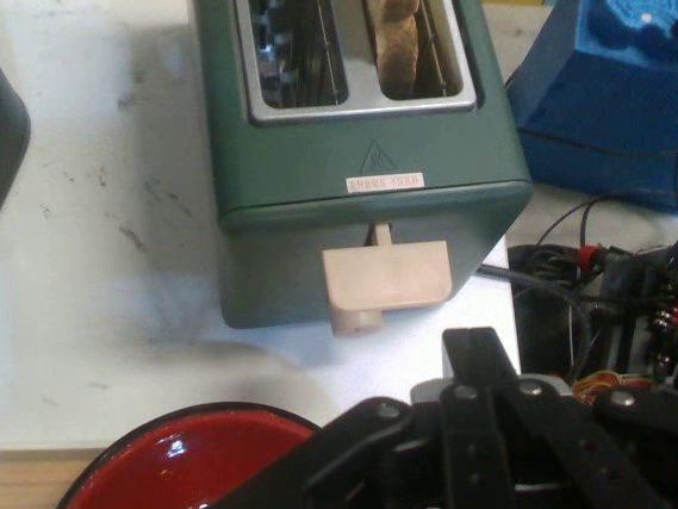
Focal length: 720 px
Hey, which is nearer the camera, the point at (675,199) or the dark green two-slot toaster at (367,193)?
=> The dark green two-slot toaster at (367,193) is closer to the camera.
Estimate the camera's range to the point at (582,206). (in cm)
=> 110.7 centimeters from the camera.
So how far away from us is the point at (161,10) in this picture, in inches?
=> The camera is 19.1 inches from the point at (161,10).
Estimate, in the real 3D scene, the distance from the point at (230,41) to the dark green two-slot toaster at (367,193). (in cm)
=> It comes to 8.6 centimeters.
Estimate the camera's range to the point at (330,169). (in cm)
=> The camera is 27.4 centimeters from the point at (330,169).
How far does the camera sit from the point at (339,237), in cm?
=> Around 28.9 centimeters.
